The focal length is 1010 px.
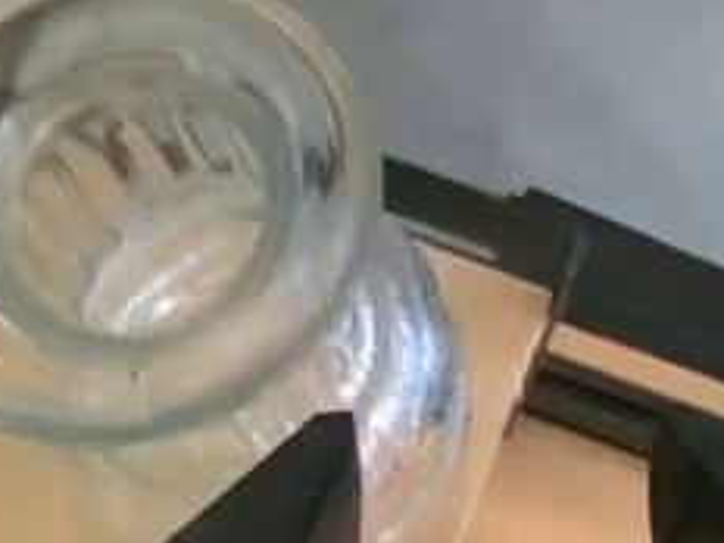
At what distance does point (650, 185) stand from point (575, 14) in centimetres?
26.6

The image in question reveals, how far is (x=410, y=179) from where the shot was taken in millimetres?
205

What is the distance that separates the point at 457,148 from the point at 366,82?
5.96 inches

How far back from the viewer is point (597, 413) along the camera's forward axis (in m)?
0.351

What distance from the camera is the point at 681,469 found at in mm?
94

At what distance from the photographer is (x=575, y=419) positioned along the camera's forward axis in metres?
0.352

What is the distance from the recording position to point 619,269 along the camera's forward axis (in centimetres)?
71.9

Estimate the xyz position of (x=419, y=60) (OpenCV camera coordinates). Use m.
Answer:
(0.078, -0.279, 1.351)

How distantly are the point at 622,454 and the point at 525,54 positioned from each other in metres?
1.058

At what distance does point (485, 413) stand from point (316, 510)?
0.140 meters

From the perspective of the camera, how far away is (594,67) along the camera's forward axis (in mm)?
1336

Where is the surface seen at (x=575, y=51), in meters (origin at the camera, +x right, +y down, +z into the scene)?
(0.286, -0.292, 1.346)

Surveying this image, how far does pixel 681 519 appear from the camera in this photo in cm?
9.2

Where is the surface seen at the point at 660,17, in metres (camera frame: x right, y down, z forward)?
(0.403, -0.342, 1.357)

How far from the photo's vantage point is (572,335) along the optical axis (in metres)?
0.370

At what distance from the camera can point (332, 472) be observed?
90 millimetres
